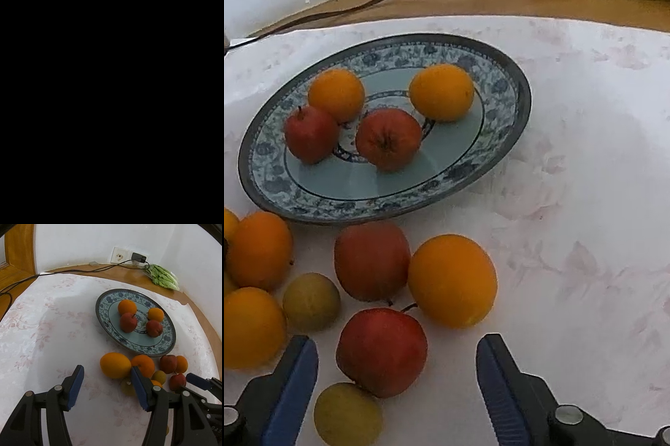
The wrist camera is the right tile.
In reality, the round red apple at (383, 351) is 3cm wide.
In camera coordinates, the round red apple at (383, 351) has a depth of 12cm.
